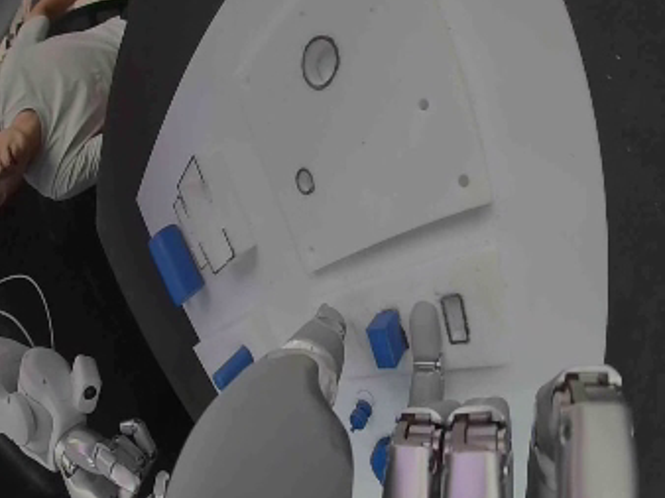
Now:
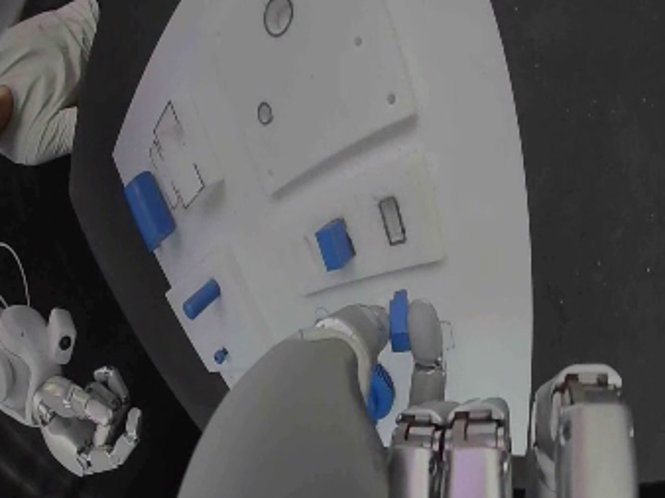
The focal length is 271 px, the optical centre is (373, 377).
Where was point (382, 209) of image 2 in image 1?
[444, 306]
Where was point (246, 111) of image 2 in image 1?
[282, 175]
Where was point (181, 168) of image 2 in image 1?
[210, 231]
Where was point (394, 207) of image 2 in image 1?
[459, 305]
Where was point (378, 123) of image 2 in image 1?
[445, 207]
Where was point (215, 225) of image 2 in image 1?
[248, 292]
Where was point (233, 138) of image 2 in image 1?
[266, 203]
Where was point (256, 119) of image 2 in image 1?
[295, 186]
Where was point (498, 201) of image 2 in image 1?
[575, 304]
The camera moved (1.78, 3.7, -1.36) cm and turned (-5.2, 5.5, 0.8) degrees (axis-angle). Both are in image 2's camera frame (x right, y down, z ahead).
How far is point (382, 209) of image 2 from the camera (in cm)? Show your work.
Match in image 1: (444, 306)
Lens distortion: too large to triangulate
Estimated depth ~ 14.6 cm
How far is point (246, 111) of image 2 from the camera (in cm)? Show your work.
Match in image 1: (282, 175)
Lens distortion: too large to triangulate
Estimated depth ~ 13.4 cm
